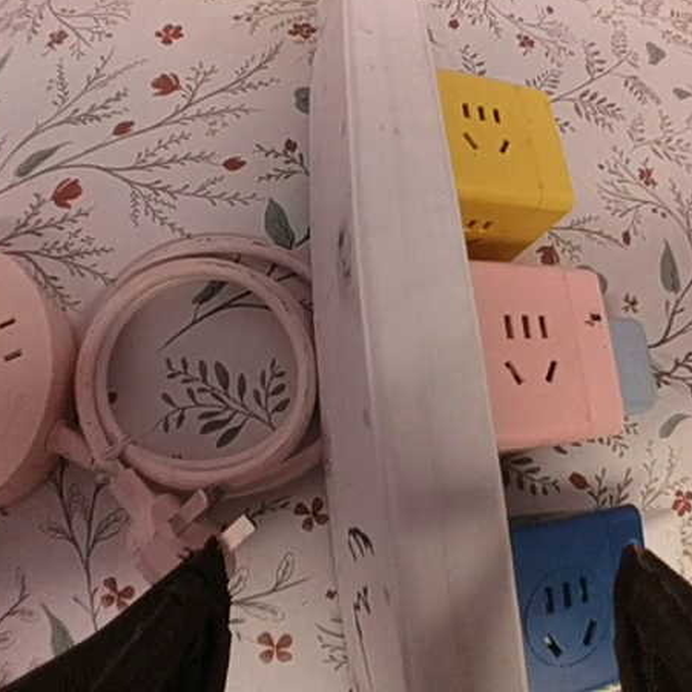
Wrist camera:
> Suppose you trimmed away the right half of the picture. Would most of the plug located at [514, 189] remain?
no
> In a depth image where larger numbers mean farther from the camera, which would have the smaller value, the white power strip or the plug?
the white power strip
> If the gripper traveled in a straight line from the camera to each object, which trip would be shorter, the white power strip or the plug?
the white power strip
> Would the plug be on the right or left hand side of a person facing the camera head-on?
left
